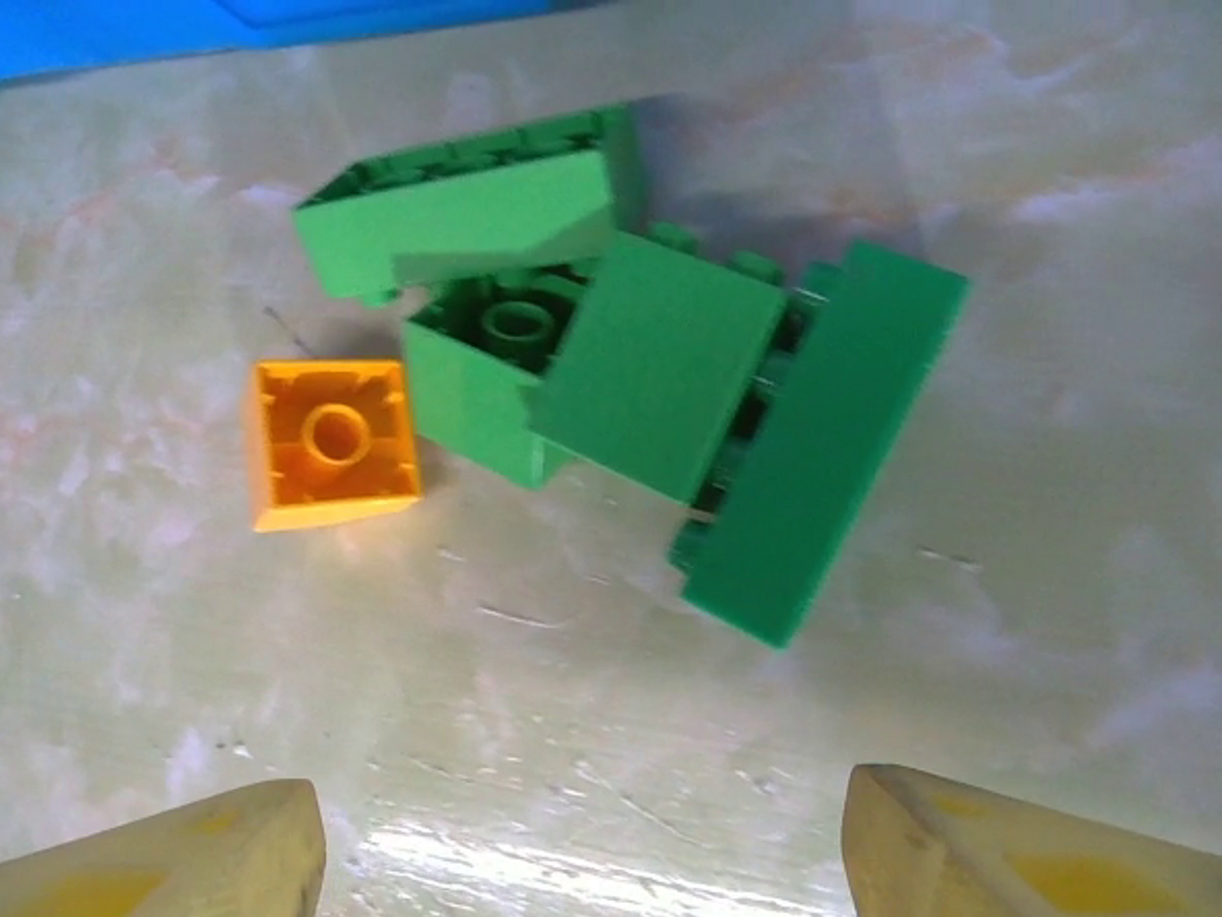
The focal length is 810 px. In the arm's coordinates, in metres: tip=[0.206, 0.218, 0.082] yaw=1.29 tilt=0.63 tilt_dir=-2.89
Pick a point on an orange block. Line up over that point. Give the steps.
Orange block: at (329, 428)
Going straight down, the gripper lands at: (706, 711)
Error right in the image ≈ -0.075 m
Error up in the image ≈ 0.061 m
Image right, in the arm's axes = (cos(yaw), sin(yaw)) = (cos(1.29), sin(1.29)) = (0.277, 0.961)
Image up, in the arm's axes = (-sin(yaw), cos(yaw)) = (-0.961, 0.277)
Move = error right × image right + error up × image up = -0.075 × (0.277, 0.961) + 0.061 × (-0.961, 0.277) = (-0.079, -0.055) m
Target = tip + move = (0.206, 0.218) + (-0.079, -0.055) = (0.127, 0.163) m
Distance to move = √((-0.079)² + (-0.055)²) = 0.096 m
Lined up to begin with (within 0.02 m)? 0.096 ≥ 0.02, so no
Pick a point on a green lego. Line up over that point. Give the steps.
Green lego: at (535, 195)
Going straight down, the gripper lands at: (706, 711)
Error right in the image ≈ -0.019 m
Error up in the image ≈ 0.094 m
Image right, in the arm's axes = (cos(yaw), sin(yaw)) = (cos(1.29), sin(1.29)) = (0.277, 0.961)
Image up, in the arm's axes = (-sin(yaw), cos(yaw)) = (-0.961, 0.277)
Move = error right × image right + error up × image up = -0.019 × (0.277, 0.961) + 0.094 × (-0.961, 0.277) = (-0.096, 0.008) m
Target = tip + move = (0.206, 0.218) + (-0.096, 0.008) = (0.110, 0.226) m
Distance to move = √((-0.096)² + 0.008²) = 0.096 m
Lined up to begin with (within 0.02 m)? 0.096 ≥ 0.02, so no
